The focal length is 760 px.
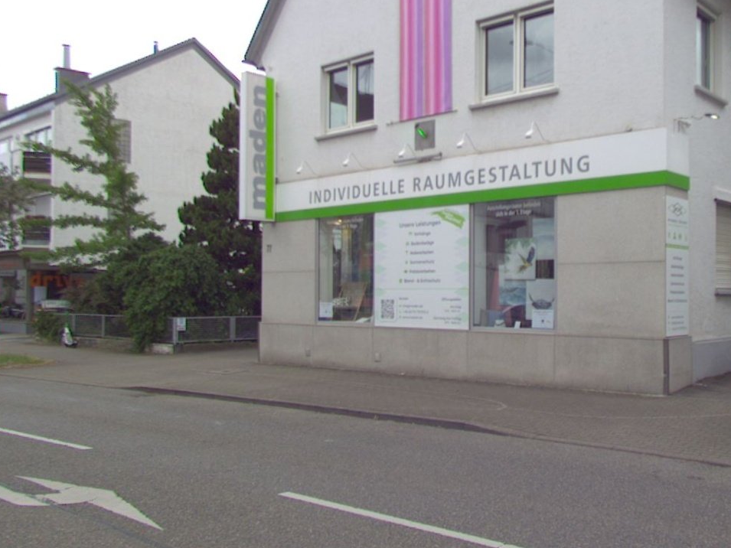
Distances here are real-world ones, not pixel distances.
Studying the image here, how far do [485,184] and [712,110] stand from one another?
12.7 feet

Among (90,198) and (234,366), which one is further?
(90,198)

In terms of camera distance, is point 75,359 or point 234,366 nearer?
point 234,366

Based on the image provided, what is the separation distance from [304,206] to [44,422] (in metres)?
7.51

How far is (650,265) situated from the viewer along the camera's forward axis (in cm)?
1072

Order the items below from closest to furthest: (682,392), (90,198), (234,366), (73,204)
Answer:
(682,392) → (234,366) → (90,198) → (73,204)

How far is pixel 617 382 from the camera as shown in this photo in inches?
433

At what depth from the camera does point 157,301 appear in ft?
68.0

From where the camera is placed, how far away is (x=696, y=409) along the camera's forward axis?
9.40 metres

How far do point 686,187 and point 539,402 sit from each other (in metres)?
3.84

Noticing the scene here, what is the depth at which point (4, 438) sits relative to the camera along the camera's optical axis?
896cm

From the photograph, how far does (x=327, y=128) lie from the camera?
53.6 feet

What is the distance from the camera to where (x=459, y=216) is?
13.4 metres

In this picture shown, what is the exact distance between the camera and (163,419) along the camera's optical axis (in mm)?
10629

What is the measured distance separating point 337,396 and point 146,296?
34.9ft

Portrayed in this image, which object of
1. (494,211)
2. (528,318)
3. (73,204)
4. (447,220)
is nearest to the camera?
(528,318)

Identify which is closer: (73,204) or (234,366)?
(234,366)

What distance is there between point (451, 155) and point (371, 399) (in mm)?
4680

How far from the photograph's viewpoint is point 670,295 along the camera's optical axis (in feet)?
34.6

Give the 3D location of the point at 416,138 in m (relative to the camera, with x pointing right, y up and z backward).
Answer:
(0.98, 2.45, -14.21)

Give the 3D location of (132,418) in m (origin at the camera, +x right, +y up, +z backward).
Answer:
(-3.04, -1.86, -10.56)

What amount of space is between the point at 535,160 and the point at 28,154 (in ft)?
94.5

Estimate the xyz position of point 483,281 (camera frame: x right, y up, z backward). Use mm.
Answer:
(2114, -132, -13400)
